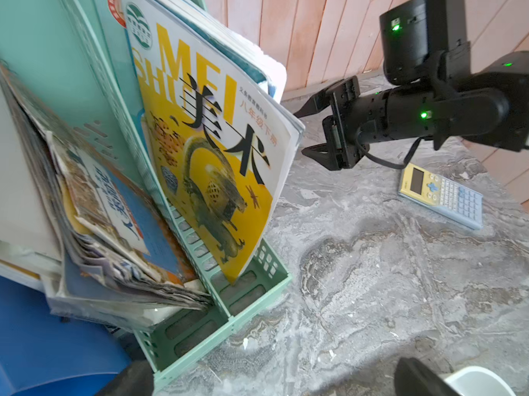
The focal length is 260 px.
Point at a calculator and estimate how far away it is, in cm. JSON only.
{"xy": [442, 195], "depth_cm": 49.2}
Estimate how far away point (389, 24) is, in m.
0.245
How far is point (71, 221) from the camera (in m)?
0.143
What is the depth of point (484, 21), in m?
0.523
